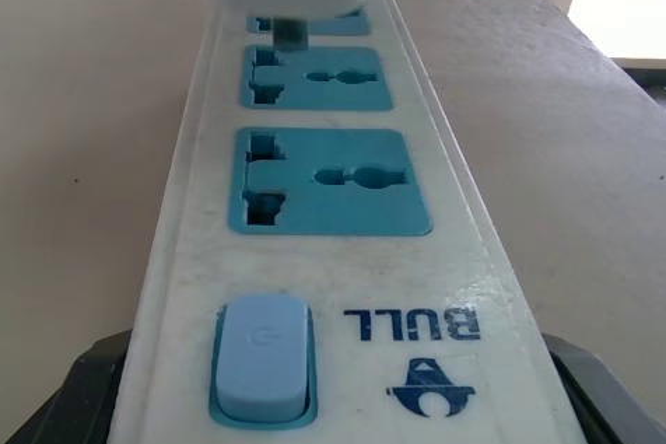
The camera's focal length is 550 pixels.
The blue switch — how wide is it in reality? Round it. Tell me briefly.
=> Around 1 cm, I'd say.
